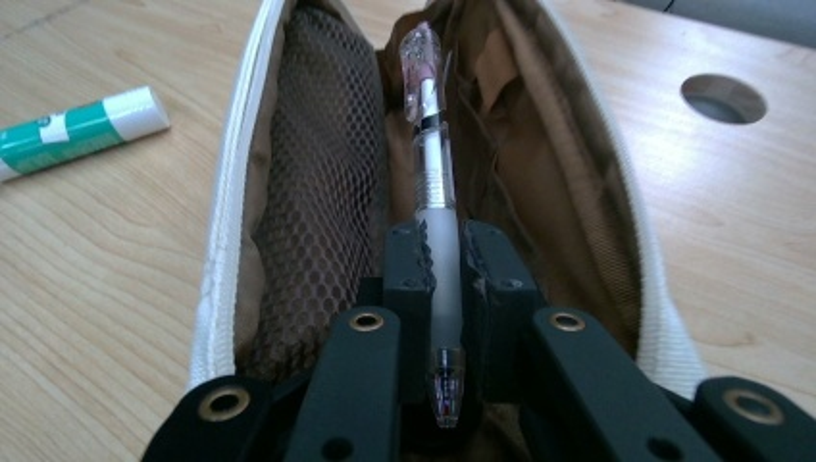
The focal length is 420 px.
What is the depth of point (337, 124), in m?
0.152
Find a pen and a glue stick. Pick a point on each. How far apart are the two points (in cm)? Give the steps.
Pen: pixel (439, 389), depth: about 9.3 cm
Glue stick: pixel (41, 143), depth: about 22.5 cm
Offset in the image plane: about 22.2 cm
Depth offset = 22.5 - 9.3 = 13.2 cm
Straight-line distance = sqrt(offset in the image plane^2 + depth offset^2) = sqrt(22.2^2 + 13.2^2) = 25.8 cm
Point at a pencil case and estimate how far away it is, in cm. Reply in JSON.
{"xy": [316, 164], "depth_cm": 13.6}
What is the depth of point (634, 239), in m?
0.093
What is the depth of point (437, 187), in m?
0.117
